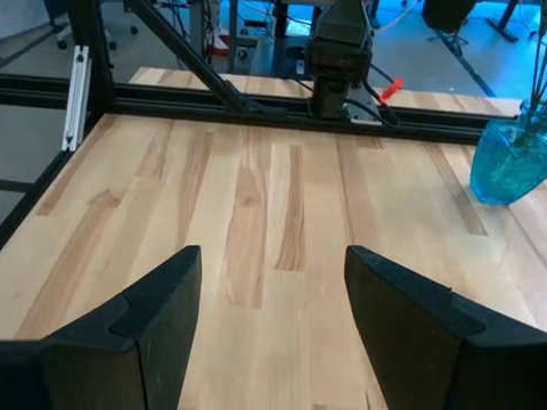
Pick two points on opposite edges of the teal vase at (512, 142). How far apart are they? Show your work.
Actual size ≈ 9.1 cm
Opposite edges: (497, 119), (540, 184)
Apparent size = √((540 − 497)² + (184 − 119)²) = 78 px
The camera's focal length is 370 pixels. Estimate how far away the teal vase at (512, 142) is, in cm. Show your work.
Depth = focal length × actual size / apparent size = 370 × 9.1 / 78 = 43.2 cm
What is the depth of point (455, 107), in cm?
66.9
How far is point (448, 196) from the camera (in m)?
0.485
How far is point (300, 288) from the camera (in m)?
0.366
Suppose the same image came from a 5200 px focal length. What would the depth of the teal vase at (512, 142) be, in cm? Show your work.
Depth = focal length × actual size / apparent size = 5200 × 9.1 / 78 = 606.7 cm
